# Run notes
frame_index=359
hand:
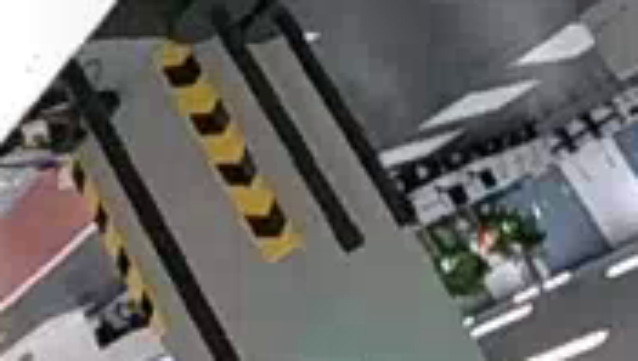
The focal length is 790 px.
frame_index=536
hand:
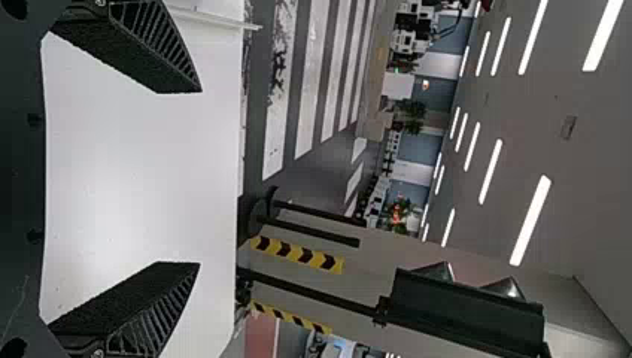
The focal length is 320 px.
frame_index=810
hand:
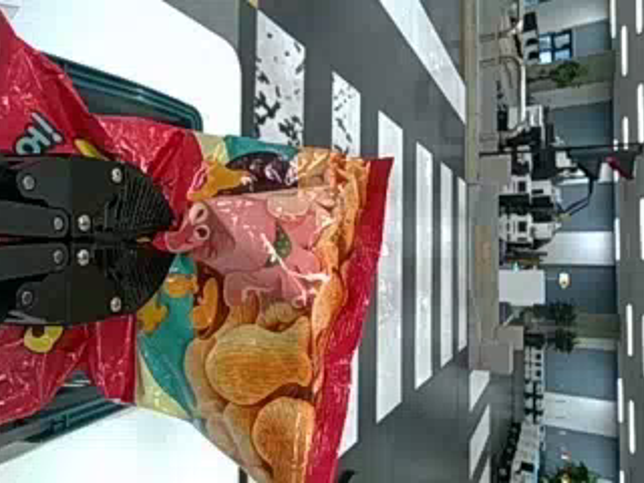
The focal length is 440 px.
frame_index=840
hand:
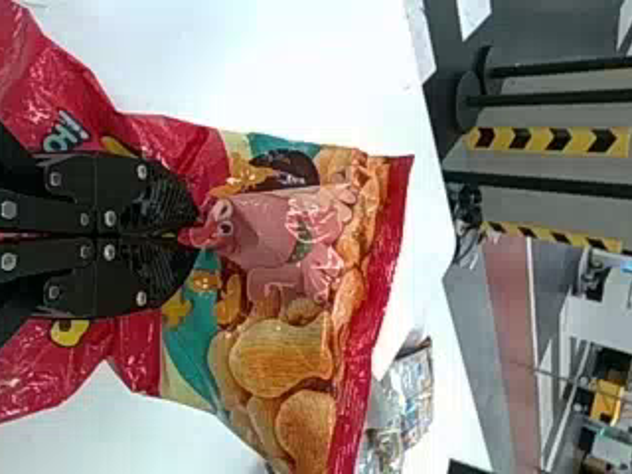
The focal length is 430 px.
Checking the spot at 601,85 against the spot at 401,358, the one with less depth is the spot at 401,358.
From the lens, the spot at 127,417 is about 0.34 metres away.
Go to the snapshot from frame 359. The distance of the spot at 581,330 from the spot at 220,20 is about 7.99 metres.
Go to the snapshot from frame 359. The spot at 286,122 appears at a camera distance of 2.41 metres.
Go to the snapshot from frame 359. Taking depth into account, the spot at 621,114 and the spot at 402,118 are 9.54 metres apart.
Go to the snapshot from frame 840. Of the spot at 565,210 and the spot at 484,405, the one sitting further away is the spot at 484,405.
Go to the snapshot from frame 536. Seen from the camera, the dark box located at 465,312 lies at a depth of 1.61 metres.
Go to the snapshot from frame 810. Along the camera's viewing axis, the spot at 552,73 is 13.39 metres out.
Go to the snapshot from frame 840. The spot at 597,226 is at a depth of 2.28 metres.
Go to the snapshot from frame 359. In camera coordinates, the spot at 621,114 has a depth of 14.71 metres.
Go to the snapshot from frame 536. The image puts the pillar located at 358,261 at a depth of 2.67 metres.
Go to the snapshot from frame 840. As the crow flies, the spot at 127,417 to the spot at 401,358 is 0.44 metres.
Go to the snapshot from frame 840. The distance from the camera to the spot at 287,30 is 0.38 metres.
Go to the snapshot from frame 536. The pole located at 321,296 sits 1.73 metres from the camera.
